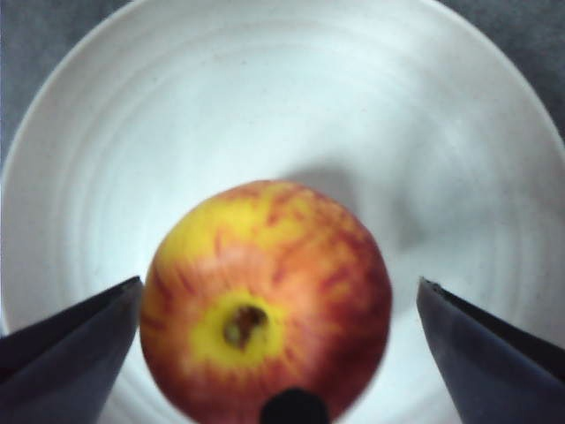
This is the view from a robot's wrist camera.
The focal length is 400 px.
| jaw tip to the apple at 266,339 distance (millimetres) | 38 |
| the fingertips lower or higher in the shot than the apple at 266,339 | higher |
